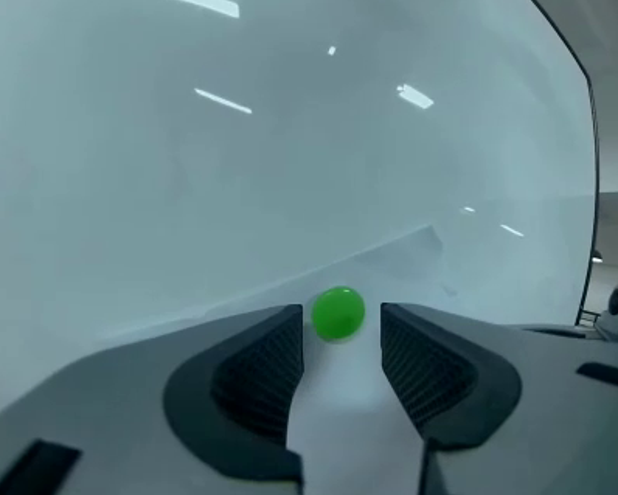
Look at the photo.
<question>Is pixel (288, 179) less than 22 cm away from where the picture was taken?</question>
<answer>yes</answer>
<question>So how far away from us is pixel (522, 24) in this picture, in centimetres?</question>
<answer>12.9 cm</answer>
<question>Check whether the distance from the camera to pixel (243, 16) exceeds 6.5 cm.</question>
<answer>yes</answer>
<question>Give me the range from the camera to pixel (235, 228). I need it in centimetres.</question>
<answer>12.0 cm</answer>
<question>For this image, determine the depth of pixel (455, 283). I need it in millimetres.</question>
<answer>157 mm</answer>
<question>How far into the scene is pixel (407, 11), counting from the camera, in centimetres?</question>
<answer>10.8 cm</answer>
